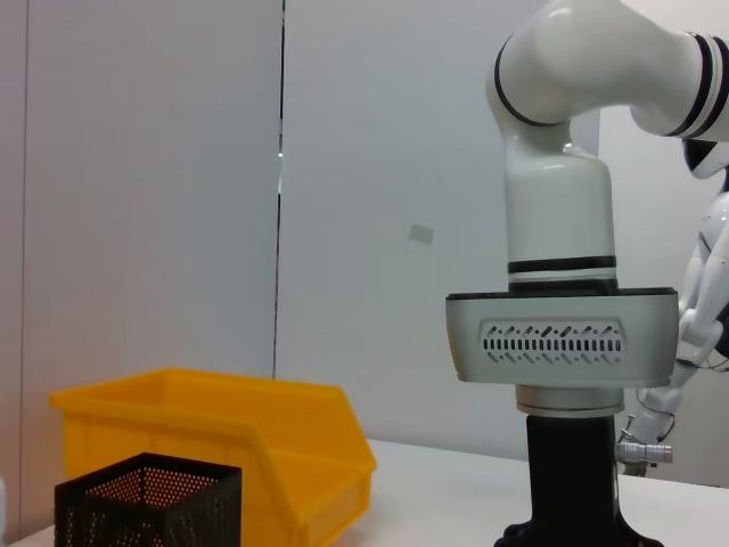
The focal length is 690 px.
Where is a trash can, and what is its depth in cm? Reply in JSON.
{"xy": [229, 438], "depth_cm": 46.8}
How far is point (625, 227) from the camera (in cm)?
239.9
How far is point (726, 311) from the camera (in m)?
1.751
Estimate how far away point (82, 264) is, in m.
0.615
